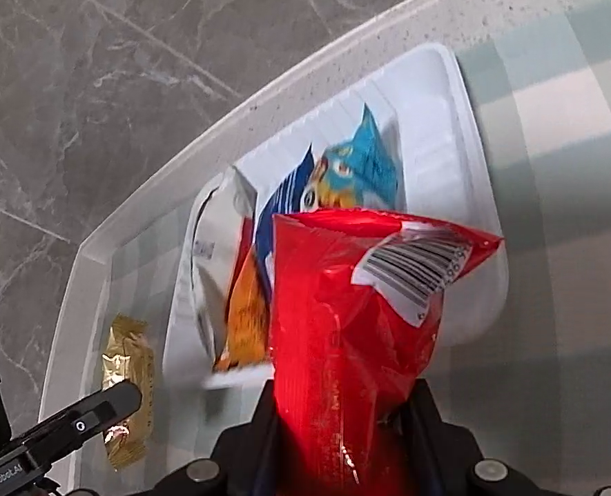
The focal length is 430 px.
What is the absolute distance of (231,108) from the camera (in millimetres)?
360

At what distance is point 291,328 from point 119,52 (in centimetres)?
30.9

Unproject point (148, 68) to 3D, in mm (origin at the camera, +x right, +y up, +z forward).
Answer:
(-135, 153, 320)

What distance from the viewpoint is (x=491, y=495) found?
62mm

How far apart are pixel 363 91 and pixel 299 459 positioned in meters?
0.258

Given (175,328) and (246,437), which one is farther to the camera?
(175,328)

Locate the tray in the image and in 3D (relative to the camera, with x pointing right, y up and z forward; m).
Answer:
[470,165], at (0.078, 0.041, 0.189)

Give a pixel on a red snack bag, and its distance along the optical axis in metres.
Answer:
(356, 344), 0.100 metres

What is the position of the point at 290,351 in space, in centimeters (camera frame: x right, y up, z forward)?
(-0.4, -2.6, 10.6)

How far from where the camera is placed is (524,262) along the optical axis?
18.2 centimetres

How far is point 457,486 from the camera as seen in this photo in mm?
67

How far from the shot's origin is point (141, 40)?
0.293 meters

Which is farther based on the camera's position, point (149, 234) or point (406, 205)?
point (149, 234)

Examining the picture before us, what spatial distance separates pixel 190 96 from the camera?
350mm

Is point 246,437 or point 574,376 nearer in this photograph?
point 246,437

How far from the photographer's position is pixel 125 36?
11.35 inches

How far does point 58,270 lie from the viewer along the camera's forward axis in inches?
24.49

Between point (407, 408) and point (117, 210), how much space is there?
1.714 ft

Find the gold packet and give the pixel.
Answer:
[126,356]

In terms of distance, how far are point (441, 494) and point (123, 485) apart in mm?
430
